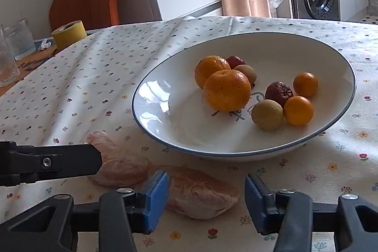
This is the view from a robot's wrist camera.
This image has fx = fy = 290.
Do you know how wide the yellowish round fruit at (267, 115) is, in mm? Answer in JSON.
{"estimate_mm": 29}

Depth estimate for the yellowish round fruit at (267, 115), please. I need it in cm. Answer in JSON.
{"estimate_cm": 23.8}

